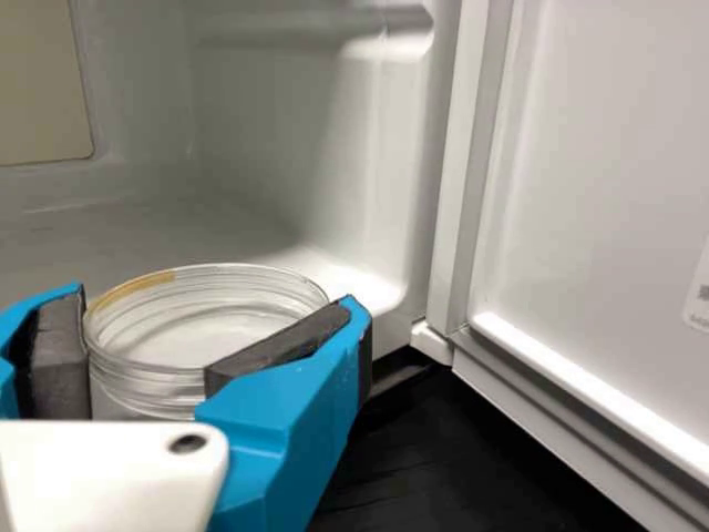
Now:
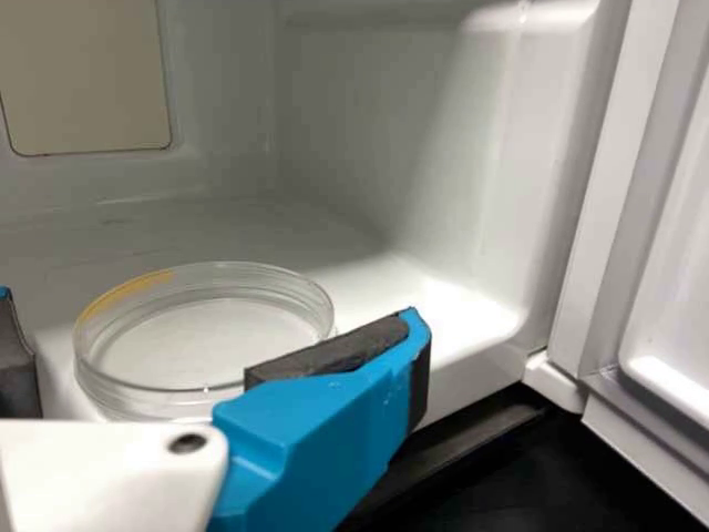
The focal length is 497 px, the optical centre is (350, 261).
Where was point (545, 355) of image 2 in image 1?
[425, 322]
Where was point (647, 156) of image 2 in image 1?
[475, 159]
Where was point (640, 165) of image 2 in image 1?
[471, 166]
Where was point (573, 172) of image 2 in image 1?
[428, 172]
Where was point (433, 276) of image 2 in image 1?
[336, 262]
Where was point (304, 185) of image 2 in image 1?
[225, 187]
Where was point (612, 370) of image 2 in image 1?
[466, 327]
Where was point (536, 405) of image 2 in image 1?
[422, 364]
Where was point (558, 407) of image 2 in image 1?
[437, 362]
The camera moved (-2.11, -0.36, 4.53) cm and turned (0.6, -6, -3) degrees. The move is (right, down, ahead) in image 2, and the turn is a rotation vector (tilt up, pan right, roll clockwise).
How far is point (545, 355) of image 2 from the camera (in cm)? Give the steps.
Same point in image 1: (425, 322)
Lens distortion: small
With the camera's turn undone = (425, 322) rotated by (-0.6, 6, 3) degrees = (476, 334)
Shift in x = 476 - 545 = -69 px
Pixels from centre = 476 - 350 = 126 px
Depth = (focal length × move right - pixels from centre × move ahead) / shift = (497 × (-2.11) - 126 × 4.53) / (-69) = (-1048.67 - 570.78) / (-69) = -1619.45 / (-69) = 23.5 cm
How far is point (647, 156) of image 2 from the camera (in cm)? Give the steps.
Same point in image 1: (475, 159)
Lens distortion: small
With the camera's turn undone = (475, 159) rotated by (-0.6, 6, 3) degrees = (537, 169)
Shift in x = 537 - 647 = -110 px
Pixels from centre = 537 - 350 = 187 px
Depth = (focal length × move right - pixels from centre × move ahead) / shift = (497 × (-2.11) - 187 × 4.53) / (-110) = (-1048.67 - 847.11) / (-110) = -1895.78 / (-110) = 17.2 cm
